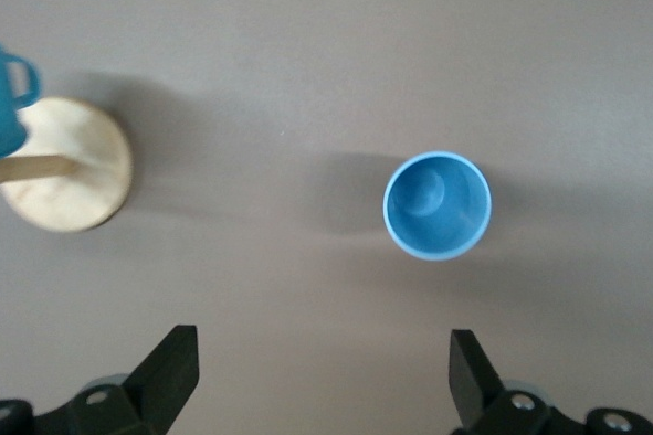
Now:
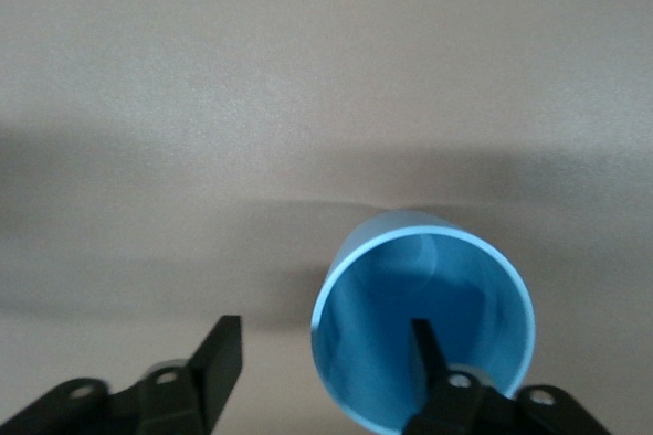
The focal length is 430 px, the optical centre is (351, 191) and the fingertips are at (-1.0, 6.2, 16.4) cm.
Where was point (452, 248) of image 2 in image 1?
[453, 179]
